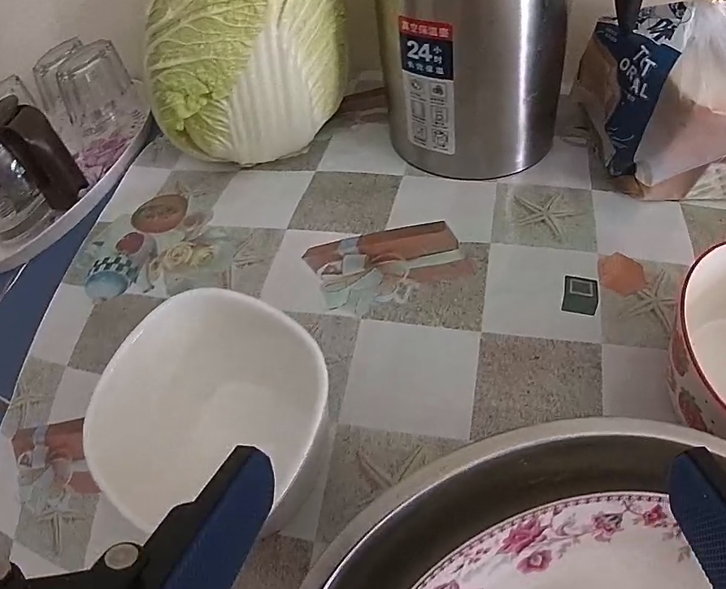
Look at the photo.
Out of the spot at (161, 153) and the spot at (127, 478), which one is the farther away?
The spot at (161, 153).
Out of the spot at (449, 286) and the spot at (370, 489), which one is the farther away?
The spot at (449, 286).
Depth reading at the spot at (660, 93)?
0.230 meters.
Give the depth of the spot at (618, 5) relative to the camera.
0.209 meters.
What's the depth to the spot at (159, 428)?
0.237 meters.
